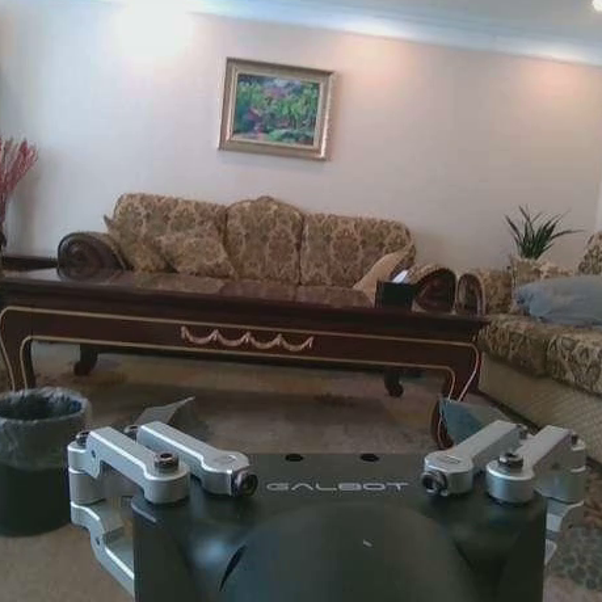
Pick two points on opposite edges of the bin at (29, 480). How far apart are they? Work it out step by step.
Physical size ≈ 34.0 cm
Endpoints: (29, 388), (29, 534)
Apparent size = 534 - 388 = 146 px
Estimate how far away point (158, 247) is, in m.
3.21
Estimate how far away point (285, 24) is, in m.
3.68
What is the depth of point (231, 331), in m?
1.76
